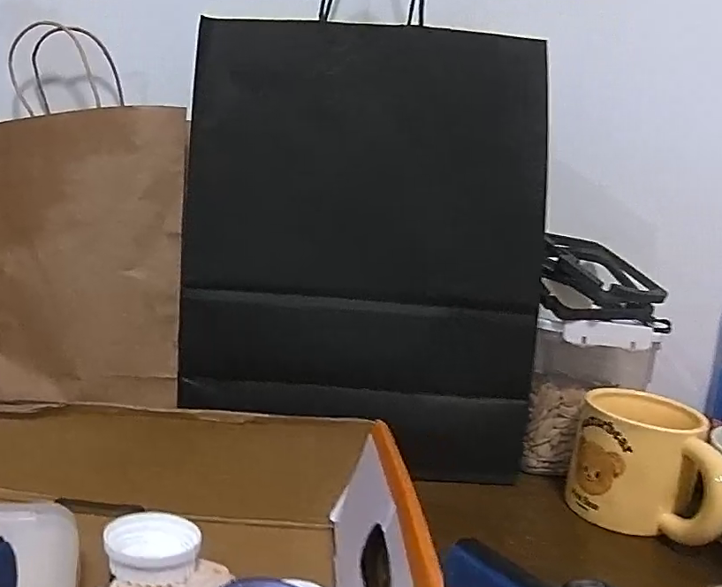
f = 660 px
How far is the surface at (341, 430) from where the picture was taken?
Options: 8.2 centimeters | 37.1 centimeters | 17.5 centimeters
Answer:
37.1 centimeters
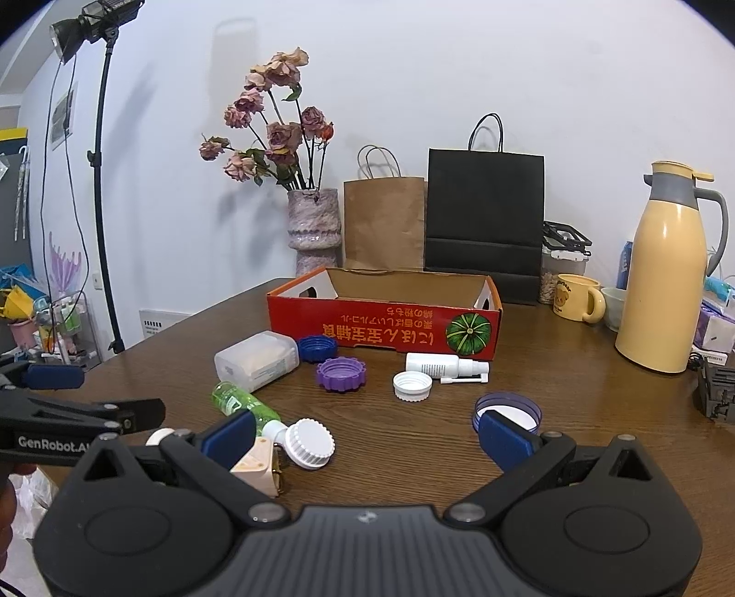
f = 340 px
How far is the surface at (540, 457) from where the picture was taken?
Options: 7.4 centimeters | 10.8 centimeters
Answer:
7.4 centimeters
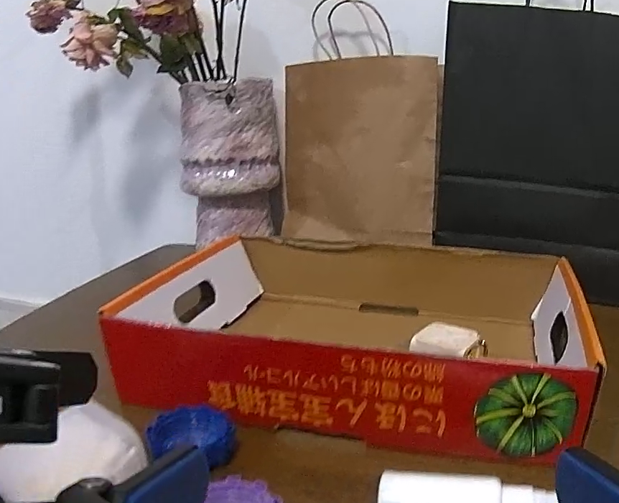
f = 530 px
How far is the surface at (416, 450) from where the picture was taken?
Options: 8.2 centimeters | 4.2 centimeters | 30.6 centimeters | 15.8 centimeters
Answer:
30.6 centimeters
